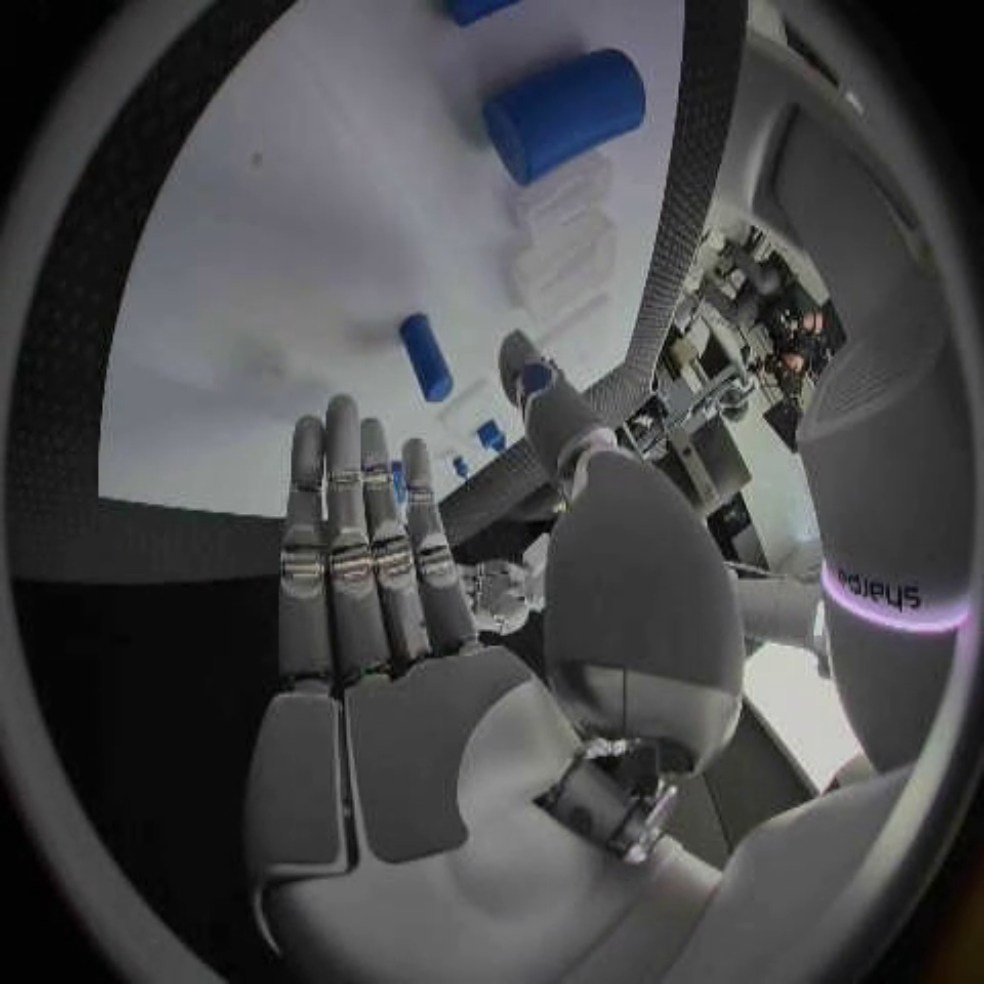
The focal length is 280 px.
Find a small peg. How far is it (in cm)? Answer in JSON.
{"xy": [425, 355], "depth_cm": 12.6}
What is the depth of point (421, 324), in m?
0.131
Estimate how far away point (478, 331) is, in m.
0.178
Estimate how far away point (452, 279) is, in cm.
13.5
